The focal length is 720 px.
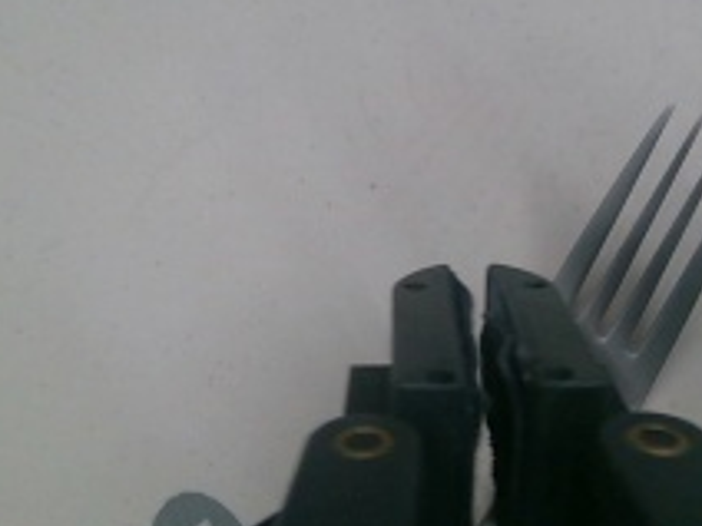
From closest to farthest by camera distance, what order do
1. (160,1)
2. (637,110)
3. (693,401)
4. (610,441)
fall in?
1. (610,441)
2. (693,401)
3. (637,110)
4. (160,1)

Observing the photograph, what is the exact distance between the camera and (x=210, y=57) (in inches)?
6.53

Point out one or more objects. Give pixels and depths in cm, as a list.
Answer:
- tines (673, 223): 13.8 cm

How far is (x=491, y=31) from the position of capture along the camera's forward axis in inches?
6.29

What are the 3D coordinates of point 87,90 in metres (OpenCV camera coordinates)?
(-0.058, -0.038, 0.166)

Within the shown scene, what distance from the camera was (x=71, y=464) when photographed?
0.443 ft

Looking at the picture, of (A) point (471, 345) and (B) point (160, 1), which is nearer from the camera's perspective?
(A) point (471, 345)

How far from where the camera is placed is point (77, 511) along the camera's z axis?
5.19 inches

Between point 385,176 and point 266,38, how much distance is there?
46 millimetres

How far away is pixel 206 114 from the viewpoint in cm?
16.1

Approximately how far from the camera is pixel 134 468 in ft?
0.438

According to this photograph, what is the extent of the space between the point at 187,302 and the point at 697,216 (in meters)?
0.102

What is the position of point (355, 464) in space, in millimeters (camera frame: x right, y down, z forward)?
(1, 19, 67)

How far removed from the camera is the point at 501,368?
3.26 inches

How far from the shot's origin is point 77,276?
0.490 ft

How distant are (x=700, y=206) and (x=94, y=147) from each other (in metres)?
0.127

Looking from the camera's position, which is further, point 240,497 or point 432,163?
point 432,163

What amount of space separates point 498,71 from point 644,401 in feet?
0.250
